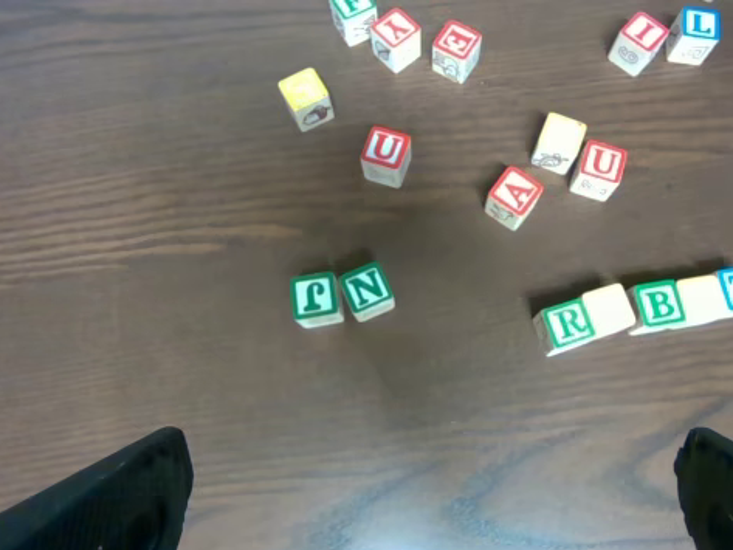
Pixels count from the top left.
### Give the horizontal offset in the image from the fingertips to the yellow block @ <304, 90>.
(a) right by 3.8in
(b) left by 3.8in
(b) left by 3.8in

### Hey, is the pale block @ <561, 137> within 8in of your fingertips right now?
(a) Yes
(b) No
(b) No

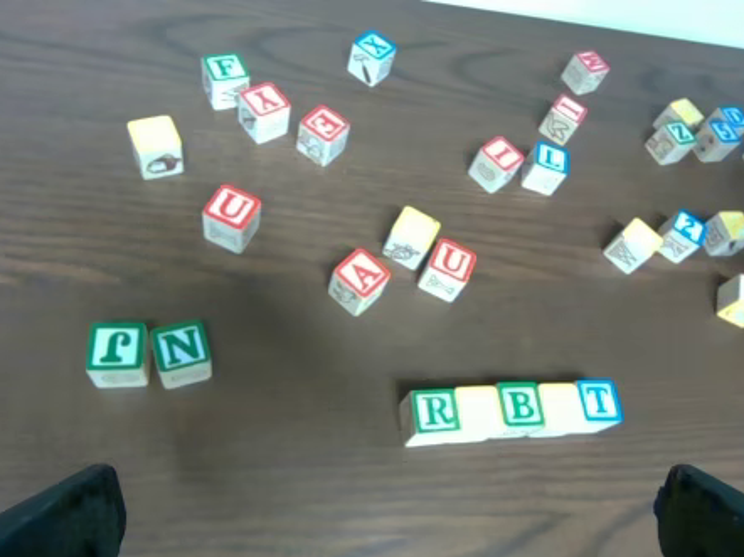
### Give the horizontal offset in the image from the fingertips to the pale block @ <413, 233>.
Right by 0.8in

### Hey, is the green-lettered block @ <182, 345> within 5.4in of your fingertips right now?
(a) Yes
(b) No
(b) No

